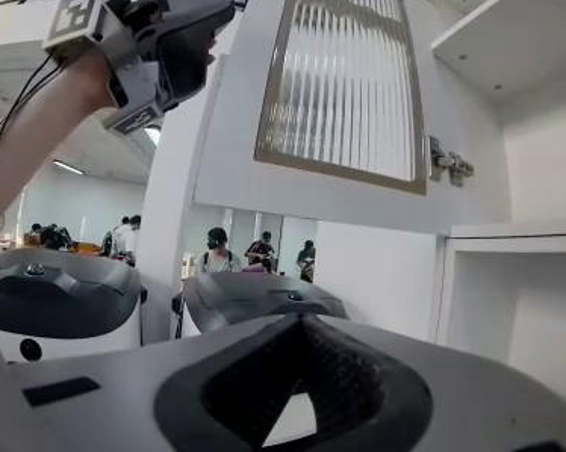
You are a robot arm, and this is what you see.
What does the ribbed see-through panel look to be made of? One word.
Glass
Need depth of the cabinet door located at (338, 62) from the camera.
22.9 cm
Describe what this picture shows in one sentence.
A gripper-mounted camera looks up at an open white cabinet door with a ribbed clear panel, with an arm wearing or holding a black device at the upper left and several people in a bright room behind.
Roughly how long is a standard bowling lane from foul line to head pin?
About 18 m (60 ft)
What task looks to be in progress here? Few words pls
Opening or closing a cabinet door
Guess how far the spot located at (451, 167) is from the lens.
25.3 cm
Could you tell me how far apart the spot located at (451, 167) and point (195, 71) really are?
34.6 cm
